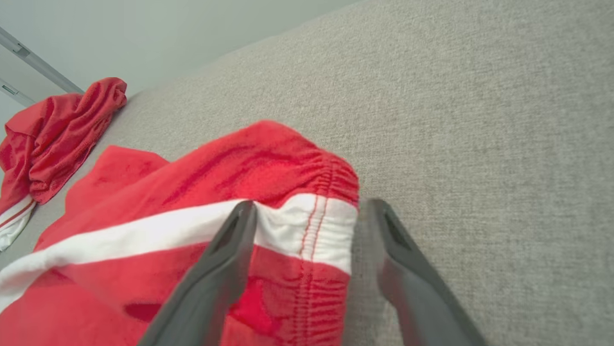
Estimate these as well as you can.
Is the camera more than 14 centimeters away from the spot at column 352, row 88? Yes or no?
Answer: yes
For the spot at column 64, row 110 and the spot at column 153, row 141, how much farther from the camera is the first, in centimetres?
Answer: 7.1 centimeters
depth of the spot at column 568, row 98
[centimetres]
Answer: 12.8 centimeters
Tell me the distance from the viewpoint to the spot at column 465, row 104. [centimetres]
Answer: 15.0 centimeters
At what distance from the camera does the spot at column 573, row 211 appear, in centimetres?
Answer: 10.5 centimeters
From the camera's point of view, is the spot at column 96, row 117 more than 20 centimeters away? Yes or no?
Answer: yes
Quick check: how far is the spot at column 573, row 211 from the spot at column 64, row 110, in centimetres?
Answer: 48.1 centimeters
